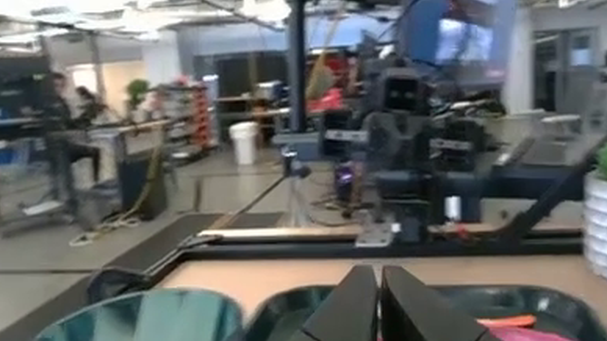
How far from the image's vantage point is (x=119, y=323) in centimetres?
24.9

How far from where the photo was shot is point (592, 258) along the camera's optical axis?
24.53 inches

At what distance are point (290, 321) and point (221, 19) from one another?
194.28 inches

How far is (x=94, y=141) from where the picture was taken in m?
4.455

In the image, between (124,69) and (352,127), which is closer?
(352,127)

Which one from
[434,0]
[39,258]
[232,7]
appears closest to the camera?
[434,0]

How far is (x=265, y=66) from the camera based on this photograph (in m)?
5.195

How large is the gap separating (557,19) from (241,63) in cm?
294.9

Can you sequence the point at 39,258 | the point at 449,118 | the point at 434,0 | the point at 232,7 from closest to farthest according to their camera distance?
the point at 449,118
the point at 434,0
the point at 39,258
the point at 232,7

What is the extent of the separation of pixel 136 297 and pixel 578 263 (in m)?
0.610

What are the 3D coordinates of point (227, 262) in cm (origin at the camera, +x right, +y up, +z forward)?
(-11.6, -14.2, 78.6)

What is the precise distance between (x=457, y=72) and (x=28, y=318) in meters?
2.513

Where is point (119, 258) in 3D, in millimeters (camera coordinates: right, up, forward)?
(-1194, -580, 3341)

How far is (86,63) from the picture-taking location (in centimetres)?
521.3

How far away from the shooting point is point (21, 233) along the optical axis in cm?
424.1

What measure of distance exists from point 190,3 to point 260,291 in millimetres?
4932

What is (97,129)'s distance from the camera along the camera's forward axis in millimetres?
4469

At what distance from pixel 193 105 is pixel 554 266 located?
4922mm

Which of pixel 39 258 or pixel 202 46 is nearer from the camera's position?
pixel 39 258

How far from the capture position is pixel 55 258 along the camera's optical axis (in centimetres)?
352.3

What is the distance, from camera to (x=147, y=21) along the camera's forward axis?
5.197 m

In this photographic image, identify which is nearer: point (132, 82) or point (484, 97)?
point (484, 97)

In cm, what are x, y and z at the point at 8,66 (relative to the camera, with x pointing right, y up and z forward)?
(-230.8, 81.1, 413.4)
